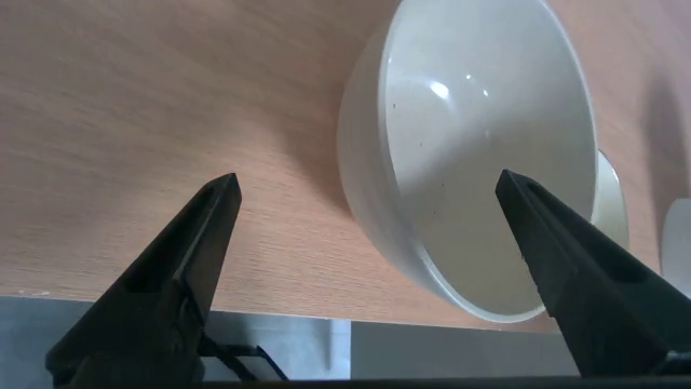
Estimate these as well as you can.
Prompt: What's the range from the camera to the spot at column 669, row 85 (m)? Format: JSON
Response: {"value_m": 0.510}

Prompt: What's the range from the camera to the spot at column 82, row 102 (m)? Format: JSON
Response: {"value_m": 0.127}

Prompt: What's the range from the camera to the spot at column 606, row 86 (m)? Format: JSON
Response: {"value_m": 0.367}

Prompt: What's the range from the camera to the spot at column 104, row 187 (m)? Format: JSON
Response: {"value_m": 0.129}

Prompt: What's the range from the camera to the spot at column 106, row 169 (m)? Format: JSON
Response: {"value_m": 0.129}

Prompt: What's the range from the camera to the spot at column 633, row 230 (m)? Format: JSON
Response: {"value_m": 0.378}

